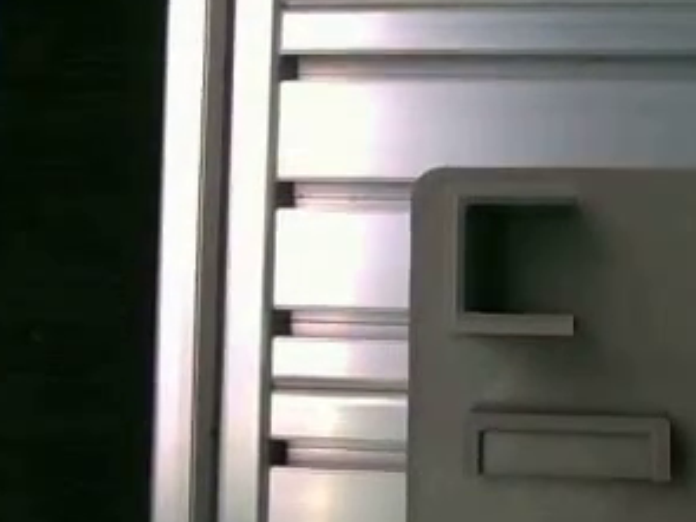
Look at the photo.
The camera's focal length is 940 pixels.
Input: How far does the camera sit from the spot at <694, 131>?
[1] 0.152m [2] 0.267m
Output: 2
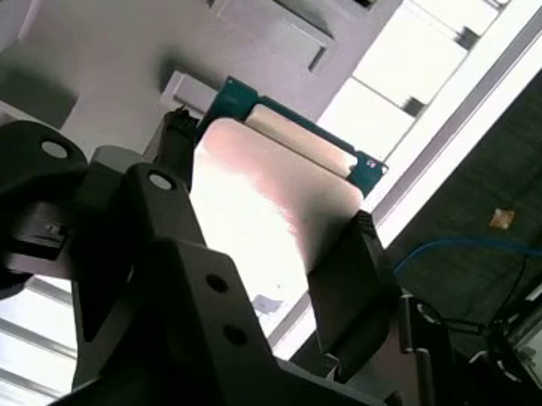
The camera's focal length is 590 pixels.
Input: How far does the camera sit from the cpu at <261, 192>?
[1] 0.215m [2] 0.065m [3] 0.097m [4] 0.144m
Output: 4
